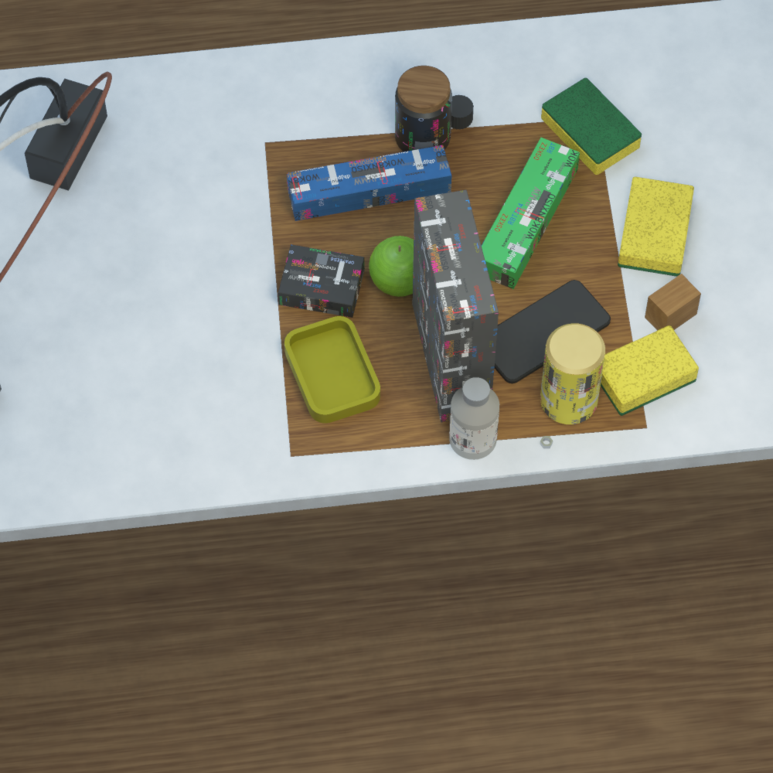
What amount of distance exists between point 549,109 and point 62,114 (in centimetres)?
59.0

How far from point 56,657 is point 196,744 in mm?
244

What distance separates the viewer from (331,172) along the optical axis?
2967mm

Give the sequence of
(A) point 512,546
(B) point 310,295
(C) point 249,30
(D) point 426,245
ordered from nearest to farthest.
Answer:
(D) point 426,245
(B) point 310,295
(A) point 512,546
(C) point 249,30

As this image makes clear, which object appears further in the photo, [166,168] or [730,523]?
[730,523]

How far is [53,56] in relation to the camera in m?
4.080

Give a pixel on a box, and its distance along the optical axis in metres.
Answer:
[528,211], 2.939 metres

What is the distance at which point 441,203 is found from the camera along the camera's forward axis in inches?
107.10

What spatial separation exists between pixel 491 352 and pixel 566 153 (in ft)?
1.208

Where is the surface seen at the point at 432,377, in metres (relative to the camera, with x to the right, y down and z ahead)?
(0.053, -0.010, 2.844)

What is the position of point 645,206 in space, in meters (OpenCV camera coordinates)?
(0.308, -0.214, 2.954)

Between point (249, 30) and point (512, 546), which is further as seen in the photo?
point (249, 30)

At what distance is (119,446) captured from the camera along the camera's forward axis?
282.4 cm

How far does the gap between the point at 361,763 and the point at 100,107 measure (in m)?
1.123

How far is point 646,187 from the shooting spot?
9.736 ft

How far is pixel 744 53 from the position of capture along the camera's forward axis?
310.4 cm

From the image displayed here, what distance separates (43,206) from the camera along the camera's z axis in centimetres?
273.6

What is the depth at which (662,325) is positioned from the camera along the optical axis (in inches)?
113.41
